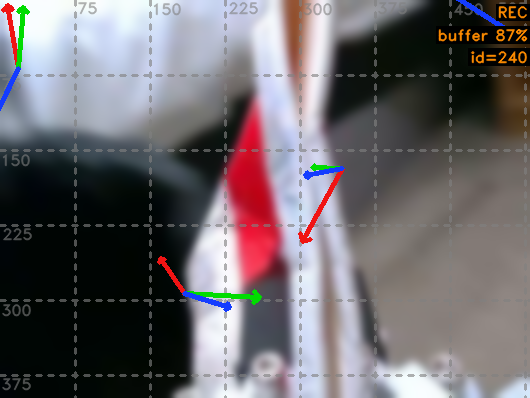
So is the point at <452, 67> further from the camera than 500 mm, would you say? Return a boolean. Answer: true
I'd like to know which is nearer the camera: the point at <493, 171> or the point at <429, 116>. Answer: point at <493, 171>
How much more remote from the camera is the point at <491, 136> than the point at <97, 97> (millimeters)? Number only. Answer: 480
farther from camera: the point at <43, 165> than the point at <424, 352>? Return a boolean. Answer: false
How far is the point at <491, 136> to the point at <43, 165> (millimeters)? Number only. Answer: 1101
